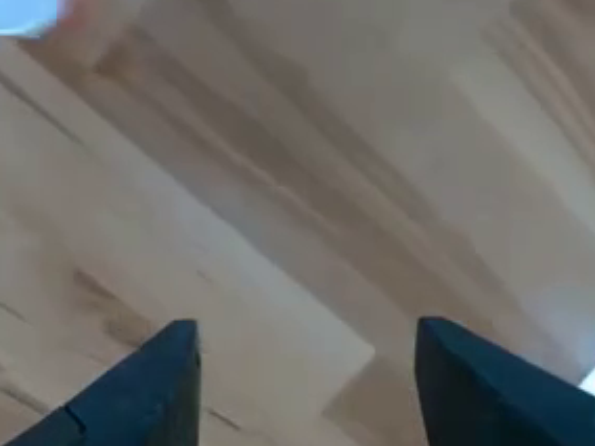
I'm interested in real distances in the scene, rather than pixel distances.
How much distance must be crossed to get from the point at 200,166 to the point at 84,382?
8.7 cm

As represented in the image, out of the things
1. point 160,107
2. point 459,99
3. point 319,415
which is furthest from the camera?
point 319,415

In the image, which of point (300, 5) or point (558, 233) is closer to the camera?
point (300, 5)

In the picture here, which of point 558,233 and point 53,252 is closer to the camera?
point 53,252

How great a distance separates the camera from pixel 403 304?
25.6 centimetres

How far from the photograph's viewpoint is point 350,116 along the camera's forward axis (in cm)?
23.1

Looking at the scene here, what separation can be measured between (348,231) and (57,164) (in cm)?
10.1

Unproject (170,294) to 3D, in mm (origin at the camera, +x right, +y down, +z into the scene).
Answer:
(-44, 25, 233)

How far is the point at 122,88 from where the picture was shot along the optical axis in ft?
0.69

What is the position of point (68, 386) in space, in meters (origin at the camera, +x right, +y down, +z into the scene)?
(-0.081, 0.058, 0.233)

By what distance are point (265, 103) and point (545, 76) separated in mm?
101

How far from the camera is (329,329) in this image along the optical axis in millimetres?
251

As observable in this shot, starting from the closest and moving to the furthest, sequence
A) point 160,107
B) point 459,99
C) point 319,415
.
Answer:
point 160,107, point 459,99, point 319,415

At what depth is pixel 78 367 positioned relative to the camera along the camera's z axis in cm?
23.2

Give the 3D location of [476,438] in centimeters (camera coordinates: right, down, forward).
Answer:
(2.2, 2.7, 8.5)

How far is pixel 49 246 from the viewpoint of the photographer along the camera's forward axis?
218mm

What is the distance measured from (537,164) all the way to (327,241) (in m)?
0.08

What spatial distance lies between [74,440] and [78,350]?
177 mm

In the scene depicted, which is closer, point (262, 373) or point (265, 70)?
point (265, 70)

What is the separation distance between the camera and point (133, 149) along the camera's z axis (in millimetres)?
216

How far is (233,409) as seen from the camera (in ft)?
0.82

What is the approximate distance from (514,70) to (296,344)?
0.12 m

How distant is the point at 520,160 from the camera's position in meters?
0.25
